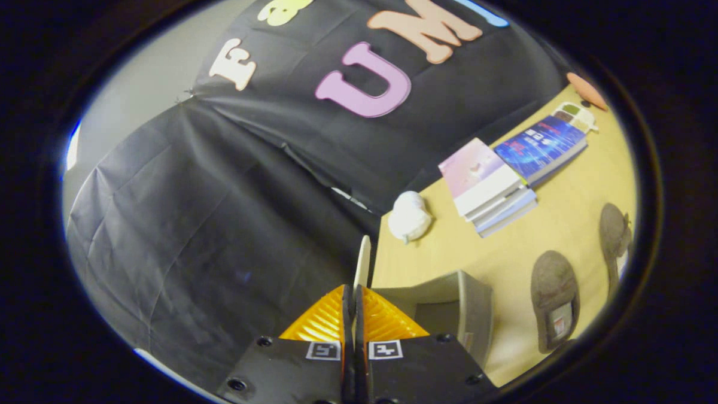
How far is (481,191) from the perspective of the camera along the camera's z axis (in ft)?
1.185

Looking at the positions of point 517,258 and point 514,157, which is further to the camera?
point 514,157

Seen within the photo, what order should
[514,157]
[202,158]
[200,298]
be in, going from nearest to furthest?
[514,157], [200,298], [202,158]

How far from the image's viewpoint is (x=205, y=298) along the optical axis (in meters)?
0.424

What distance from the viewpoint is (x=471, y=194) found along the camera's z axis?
38.0cm

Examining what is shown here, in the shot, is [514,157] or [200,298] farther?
[200,298]

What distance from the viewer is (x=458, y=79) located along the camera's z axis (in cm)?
49.0

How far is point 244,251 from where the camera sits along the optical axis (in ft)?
1.888

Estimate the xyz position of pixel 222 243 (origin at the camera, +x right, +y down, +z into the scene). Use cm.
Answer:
(-47.6, 15.8, 55.1)

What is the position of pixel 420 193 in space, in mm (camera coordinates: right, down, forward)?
(240, -42, 735)

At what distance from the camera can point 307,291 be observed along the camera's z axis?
59.4 cm

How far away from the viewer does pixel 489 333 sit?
0.674ft

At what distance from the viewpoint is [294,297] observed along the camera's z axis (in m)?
0.565

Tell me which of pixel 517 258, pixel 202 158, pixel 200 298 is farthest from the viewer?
pixel 202 158

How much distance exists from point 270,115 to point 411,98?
0.598 m

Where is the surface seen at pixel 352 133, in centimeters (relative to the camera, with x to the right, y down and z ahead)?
(-2.7, -31.7, 75.2)

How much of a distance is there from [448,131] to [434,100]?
15.3 cm

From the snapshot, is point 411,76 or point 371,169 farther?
point 371,169

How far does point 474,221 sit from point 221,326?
2.726 feet

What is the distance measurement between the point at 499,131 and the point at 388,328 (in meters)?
0.834

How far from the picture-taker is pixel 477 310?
198 millimetres

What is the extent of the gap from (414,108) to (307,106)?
1.375 feet

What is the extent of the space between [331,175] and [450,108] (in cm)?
60.9
